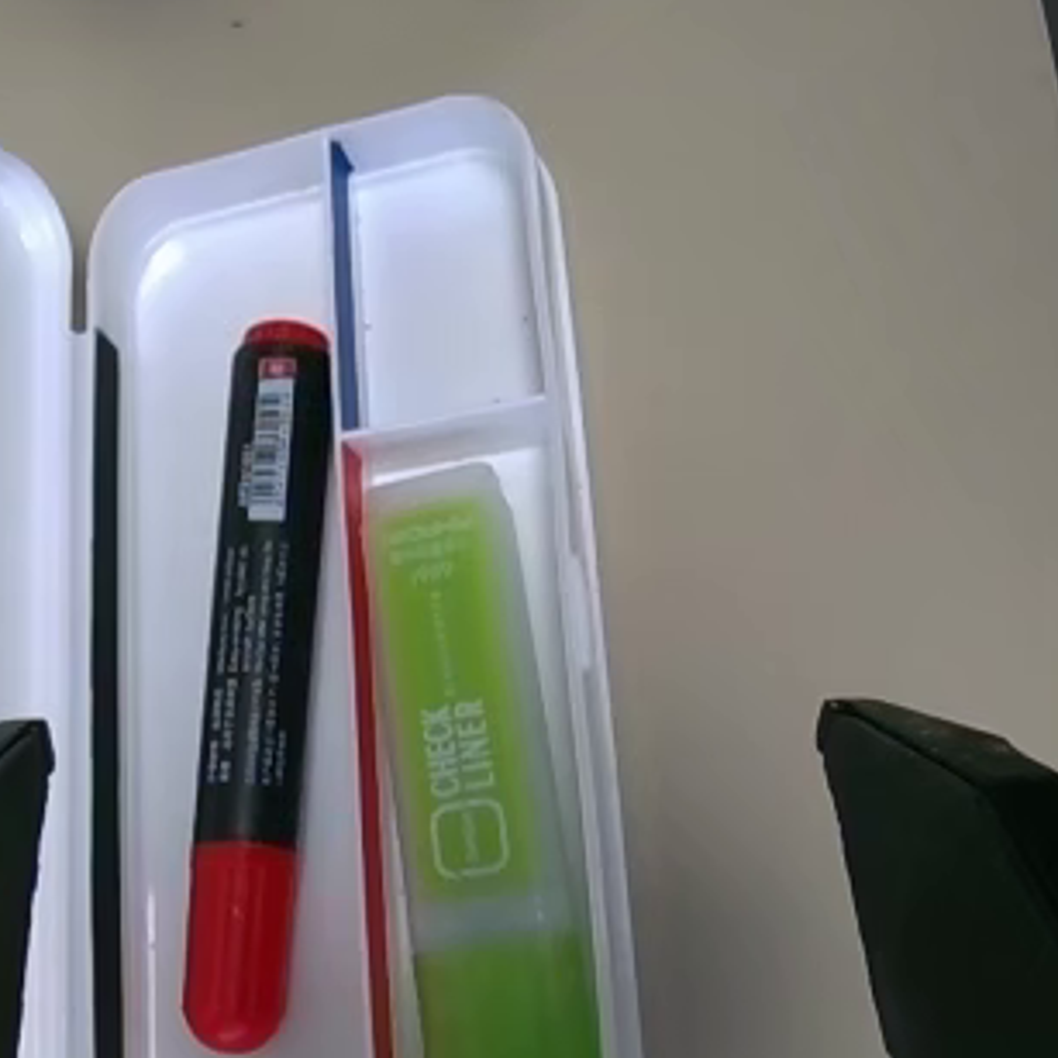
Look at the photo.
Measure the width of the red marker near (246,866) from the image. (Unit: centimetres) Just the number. 1.7
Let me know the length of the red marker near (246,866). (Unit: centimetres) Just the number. 12.6
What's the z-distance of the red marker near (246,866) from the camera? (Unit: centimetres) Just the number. 22.0
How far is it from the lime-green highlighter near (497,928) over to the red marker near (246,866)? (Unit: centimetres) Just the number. 4.1
